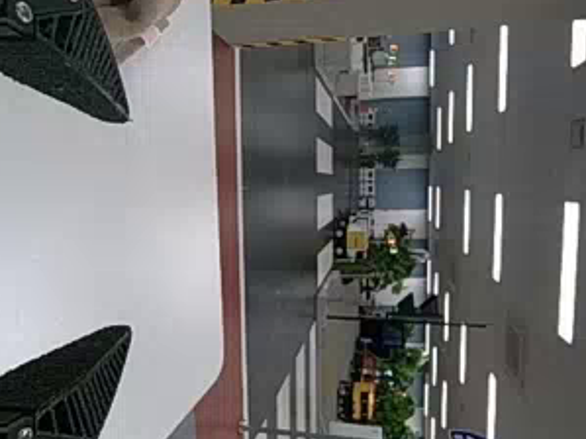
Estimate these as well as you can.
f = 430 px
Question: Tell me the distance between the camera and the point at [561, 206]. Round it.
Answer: 4.0 m

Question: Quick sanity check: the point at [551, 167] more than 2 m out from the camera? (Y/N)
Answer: Y

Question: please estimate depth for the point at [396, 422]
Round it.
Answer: 9.9 m

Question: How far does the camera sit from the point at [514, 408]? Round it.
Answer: 5.3 m

